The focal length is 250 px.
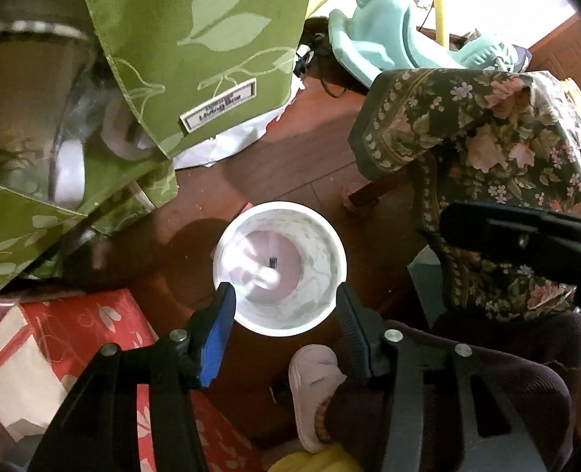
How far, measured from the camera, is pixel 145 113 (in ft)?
0.367

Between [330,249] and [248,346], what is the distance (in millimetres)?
297

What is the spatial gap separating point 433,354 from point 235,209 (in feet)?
1.610

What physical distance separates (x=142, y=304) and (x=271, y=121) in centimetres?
50.0

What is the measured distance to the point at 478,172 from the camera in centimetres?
22.0

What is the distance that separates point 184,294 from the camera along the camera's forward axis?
0.471 metres

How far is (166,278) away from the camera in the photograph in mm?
466

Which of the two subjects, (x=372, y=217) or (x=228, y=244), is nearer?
(x=228, y=244)

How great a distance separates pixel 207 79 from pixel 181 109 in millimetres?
26

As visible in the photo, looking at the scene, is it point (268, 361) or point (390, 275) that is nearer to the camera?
point (268, 361)

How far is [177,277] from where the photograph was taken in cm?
47.2

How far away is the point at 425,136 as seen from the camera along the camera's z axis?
24.0 centimetres

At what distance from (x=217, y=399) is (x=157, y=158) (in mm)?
528

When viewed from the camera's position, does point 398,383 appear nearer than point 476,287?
Yes

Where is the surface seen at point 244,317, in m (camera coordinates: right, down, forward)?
(-0.062, 0.110, 0.312)

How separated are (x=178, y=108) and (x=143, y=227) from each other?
424 millimetres

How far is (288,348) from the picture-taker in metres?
0.511

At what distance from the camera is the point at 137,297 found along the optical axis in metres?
0.444

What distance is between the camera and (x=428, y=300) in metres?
0.546

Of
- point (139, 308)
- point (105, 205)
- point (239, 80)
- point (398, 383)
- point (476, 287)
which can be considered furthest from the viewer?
point (139, 308)

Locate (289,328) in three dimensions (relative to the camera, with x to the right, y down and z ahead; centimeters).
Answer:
(-0.1, 12.8, 32.4)

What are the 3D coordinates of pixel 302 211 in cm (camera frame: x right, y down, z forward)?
(1.6, -3.4, 34.3)

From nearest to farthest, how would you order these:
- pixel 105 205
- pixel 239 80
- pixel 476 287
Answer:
pixel 239 80 < pixel 476 287 < pixel 105 205
